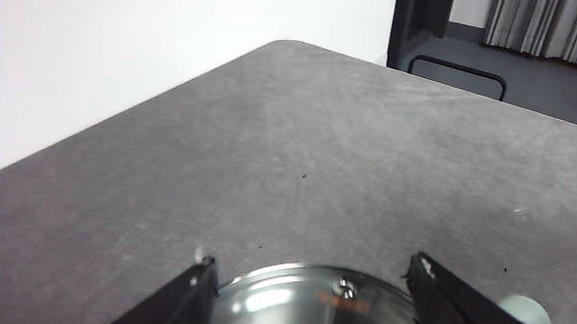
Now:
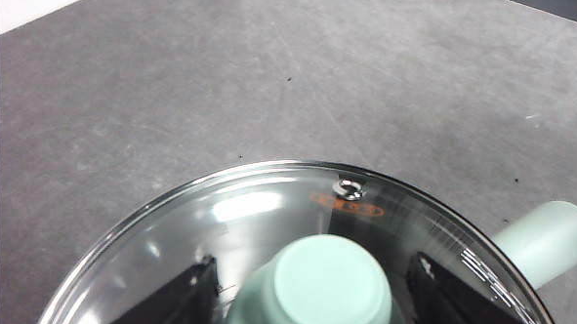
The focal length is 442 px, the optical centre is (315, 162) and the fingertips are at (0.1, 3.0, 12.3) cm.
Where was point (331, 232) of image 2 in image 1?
[333, 321]
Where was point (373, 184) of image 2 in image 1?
[365, 282]
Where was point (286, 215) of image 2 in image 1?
[298, 307]
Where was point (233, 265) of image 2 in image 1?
out of view
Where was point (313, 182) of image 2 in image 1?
[319, 282]
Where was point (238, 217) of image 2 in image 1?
[263, 308]
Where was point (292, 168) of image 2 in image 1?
[303, 270]
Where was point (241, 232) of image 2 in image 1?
[262, 321]
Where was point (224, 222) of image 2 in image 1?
[252, 312]
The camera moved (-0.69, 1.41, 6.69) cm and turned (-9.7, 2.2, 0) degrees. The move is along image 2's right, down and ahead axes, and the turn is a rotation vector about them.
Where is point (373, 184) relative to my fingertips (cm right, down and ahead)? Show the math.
Match in image 1: (365, 282)
Lens distortion: small
Corrected for the turn = (365, 282) rotated by (9.7, -2.2, 0) degrees = (347, 204)
Shift in x = 347 - 373 = -26 px
Pixels from centre = 347 - 315 = 32 px
Depth = (focal length * move right - pixels from centre * move ahead) / shift = (442 * (-0.69) - 32 * 6.69) / (-26) = (-304.98 - 214.08) / (-26) = -519.06 / (-26) = 20.0 cm
Right of the camera = (x - centre x) * depth / focal length = (373 - 315) * 20.0 / 442 = 2.6 cm
Down from the camera = (y - centre y) * depth / focal length = (184 - 162) * 20.0 / 442 = 1.0 cm
Offset = (right, down, depth) - fingertips = (2.6, 1.0, 20.0) - (0.1, 3.0, 12.3) = (2.5, -2.0, 7.7) cm
Between the fingers? no
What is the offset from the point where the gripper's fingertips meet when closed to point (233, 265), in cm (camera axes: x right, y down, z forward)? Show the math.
Match in image 1: out of view, so can't triangulate
Depth by eye ~ 17.4 cm
Right of the camera = (x - centre x) * depth / focal length = (233 - 315) * 17.4 / 442 = -3.2 cm
Down from the camera = (y - centre y) * depth / focal length = (265 - 162) * 17.4 / 442 = 4.1 cm
Offset = (right, down, depth) - fingertips = (-3.2, 4.1, 17.4) - (0.1, 3.0, 12.3) = (-3.3, 1.1, 5.1) cm
Between the fingers? no
